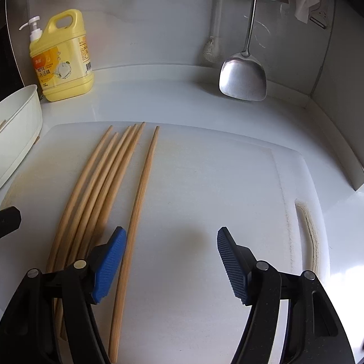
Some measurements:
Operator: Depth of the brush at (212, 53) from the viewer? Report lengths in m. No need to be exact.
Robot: 0.28 m
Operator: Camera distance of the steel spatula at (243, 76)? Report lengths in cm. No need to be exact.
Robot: 26 cm
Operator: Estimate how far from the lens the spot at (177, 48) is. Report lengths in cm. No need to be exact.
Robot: 29 cm
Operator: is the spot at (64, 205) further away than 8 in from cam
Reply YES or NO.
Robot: NO
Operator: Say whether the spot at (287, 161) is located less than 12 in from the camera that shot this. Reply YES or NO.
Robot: YES
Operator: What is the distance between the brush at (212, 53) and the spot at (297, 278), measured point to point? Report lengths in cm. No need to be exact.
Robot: 38 cm
